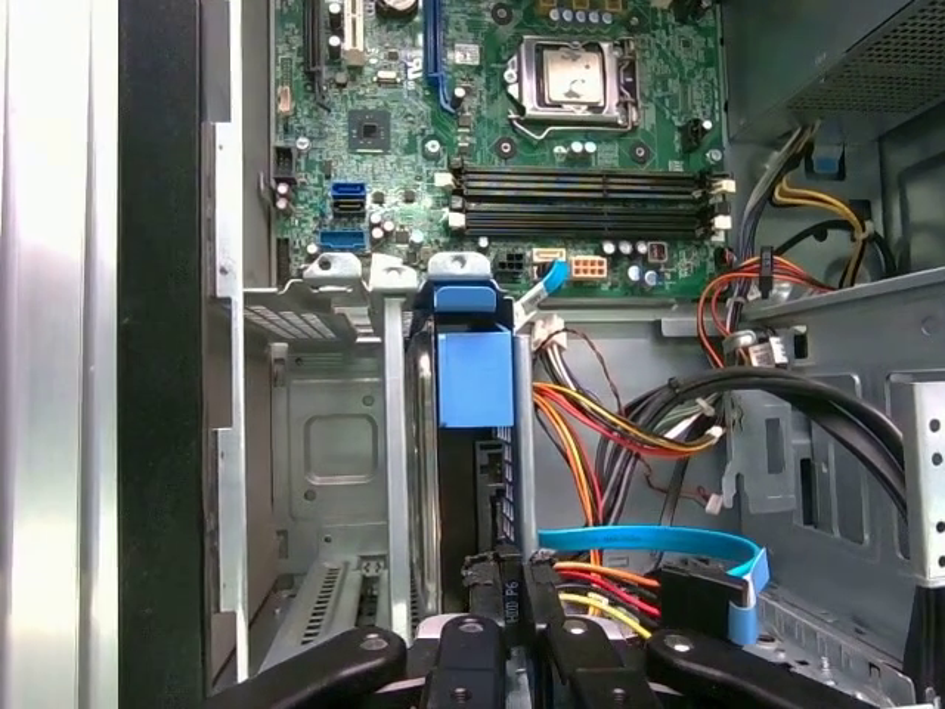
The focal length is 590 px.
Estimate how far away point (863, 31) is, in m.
0.24
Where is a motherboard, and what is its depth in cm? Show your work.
Position in the image: (529, 133)
Endpoints: (273, 149), (721, 149)
Apparent size = 721 - 273 = 448 px
Physical size ~ 24.7 cm
Distance = focal length * physical size / apparent size = 590 * 24.7 / 448 = 32.5 cm
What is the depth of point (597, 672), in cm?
9.4
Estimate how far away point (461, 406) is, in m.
0.16
